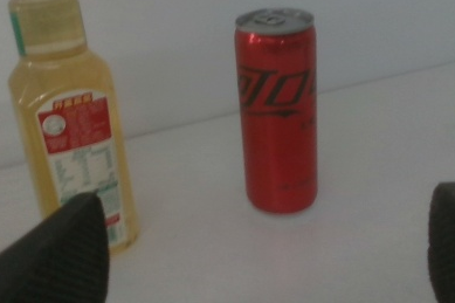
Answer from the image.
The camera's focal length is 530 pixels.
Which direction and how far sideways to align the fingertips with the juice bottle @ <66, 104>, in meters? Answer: Left by 0.113 meters
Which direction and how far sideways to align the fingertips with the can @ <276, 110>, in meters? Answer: Right by 0.016 meters
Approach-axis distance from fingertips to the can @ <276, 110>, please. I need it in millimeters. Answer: 230 millimeters
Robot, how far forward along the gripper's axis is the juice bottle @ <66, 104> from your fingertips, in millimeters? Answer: 194 millimeters
